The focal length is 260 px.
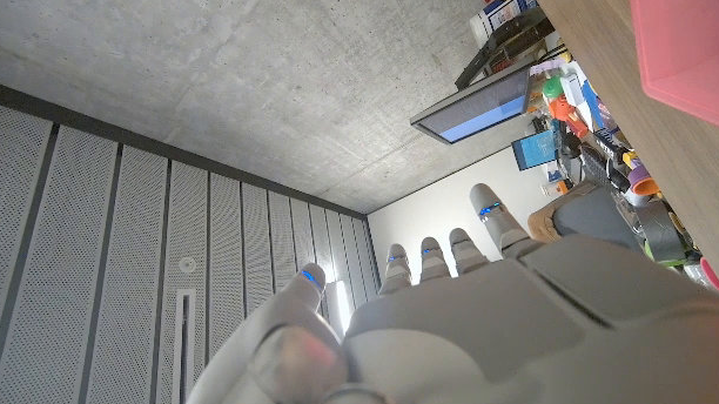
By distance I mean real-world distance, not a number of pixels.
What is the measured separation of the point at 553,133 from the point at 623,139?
0.863 metres

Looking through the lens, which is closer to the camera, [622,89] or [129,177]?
[622,89]

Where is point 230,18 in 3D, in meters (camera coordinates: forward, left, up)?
(0.965, 0.463, 0.606)

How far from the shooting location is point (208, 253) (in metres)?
1.389

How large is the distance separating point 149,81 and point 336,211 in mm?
1638

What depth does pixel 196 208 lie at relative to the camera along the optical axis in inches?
56.32

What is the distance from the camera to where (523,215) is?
6.920ft

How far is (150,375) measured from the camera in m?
1.022

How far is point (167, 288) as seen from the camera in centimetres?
118.0

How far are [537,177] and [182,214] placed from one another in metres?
2.488

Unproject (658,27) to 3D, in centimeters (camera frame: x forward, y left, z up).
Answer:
(19.7, -22.0, 11.8)

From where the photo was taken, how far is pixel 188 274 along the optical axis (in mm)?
1272

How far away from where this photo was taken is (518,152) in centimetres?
161.9

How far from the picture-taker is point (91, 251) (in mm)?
1020

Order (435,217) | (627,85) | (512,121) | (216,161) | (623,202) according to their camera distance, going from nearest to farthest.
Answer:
(627,85) → (623,202) → (216,161) → (512,121) → (435,217)

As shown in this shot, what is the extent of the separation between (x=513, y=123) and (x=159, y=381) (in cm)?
247.8

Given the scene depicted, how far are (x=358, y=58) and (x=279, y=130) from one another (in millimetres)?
595

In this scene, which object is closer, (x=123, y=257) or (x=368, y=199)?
(x=123, y=257)

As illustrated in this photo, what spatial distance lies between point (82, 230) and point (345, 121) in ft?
4.149

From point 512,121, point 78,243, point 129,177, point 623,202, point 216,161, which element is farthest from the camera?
point 512,121

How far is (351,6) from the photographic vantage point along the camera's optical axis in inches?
39.91

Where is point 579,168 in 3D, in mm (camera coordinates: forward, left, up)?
(1419, -1194, 164)

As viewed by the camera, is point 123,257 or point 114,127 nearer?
point 123,257
